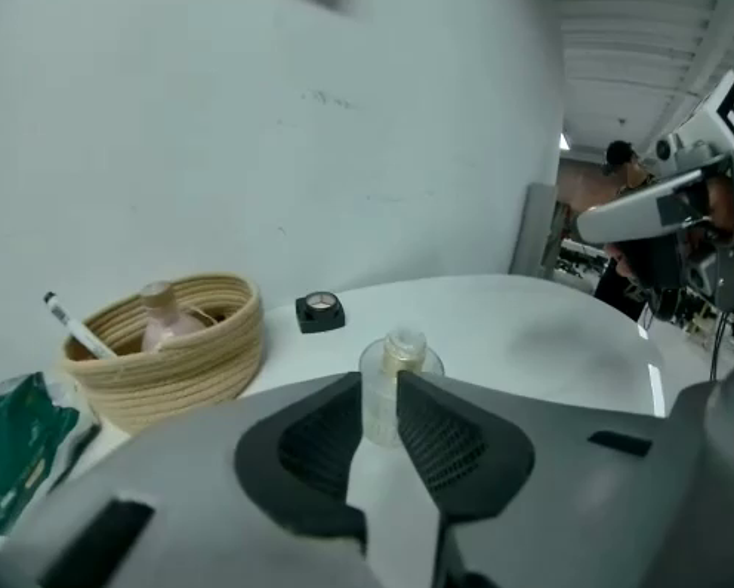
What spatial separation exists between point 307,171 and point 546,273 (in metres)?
1.653

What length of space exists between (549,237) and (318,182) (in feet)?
3.966

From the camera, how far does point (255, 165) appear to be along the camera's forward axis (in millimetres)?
243

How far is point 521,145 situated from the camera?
678 mm

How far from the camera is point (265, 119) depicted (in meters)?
0.222

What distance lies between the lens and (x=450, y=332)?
12.74 inches

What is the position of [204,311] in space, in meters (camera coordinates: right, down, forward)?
(-0.204, 0.027, 0.252)

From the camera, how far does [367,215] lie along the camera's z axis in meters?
0.385

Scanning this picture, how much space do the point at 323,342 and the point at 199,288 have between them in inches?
6.84

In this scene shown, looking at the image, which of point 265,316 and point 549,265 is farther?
point 549,265

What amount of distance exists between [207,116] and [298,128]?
0.119 m

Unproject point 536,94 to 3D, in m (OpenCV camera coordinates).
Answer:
(0.783, -0.900, 0.620)

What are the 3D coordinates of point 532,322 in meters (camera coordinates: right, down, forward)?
(0.294, 0.058, 0.346)

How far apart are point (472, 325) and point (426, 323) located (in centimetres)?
7.8

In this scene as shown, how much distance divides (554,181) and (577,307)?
150.4 cm

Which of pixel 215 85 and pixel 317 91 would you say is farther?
pixel 317 91

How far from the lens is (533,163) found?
32.32 inches

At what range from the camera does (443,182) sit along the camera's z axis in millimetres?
475

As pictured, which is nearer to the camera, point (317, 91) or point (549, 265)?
point (317, 91)

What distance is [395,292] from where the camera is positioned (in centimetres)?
41.8

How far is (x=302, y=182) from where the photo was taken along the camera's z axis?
0.292 meters

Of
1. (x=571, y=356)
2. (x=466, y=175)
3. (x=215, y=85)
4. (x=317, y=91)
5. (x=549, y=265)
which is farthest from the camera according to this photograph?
(x=549, y=265)

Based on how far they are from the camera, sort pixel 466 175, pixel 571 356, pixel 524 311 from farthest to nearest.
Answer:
pixel 466 175 → pixel 524 311 → pixel 571 356
